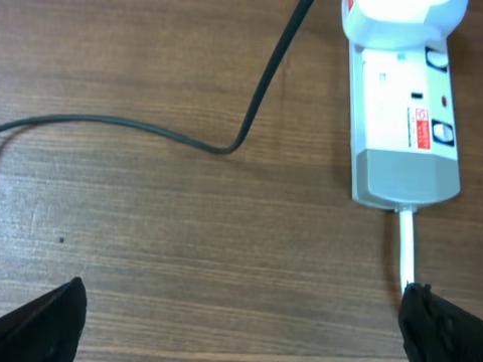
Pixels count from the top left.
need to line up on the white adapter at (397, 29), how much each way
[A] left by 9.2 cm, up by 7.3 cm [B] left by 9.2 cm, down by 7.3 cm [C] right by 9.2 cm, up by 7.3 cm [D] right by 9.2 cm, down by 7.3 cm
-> [C] right by 9.2 cm, up by 7.3 cm
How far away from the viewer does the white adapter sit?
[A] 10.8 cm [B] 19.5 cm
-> [B] 19.5 cm
